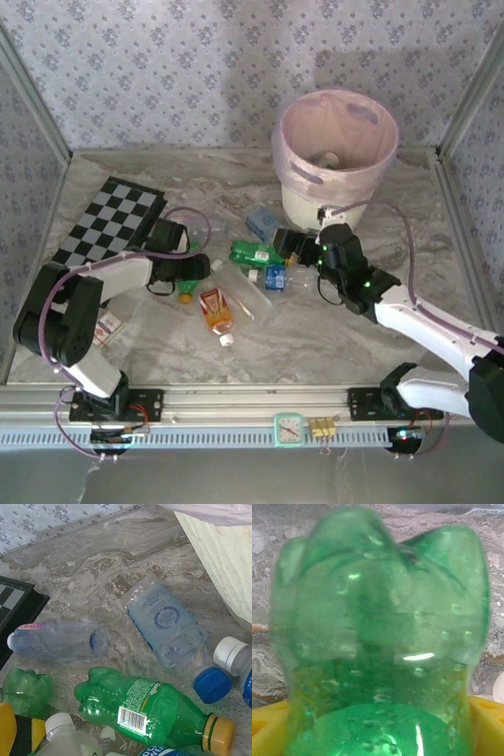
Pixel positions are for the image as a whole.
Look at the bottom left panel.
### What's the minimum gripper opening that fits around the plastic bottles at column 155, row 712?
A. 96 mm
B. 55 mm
B

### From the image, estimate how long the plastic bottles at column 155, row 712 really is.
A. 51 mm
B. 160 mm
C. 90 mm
B

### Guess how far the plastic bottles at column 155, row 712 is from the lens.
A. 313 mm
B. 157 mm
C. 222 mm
C

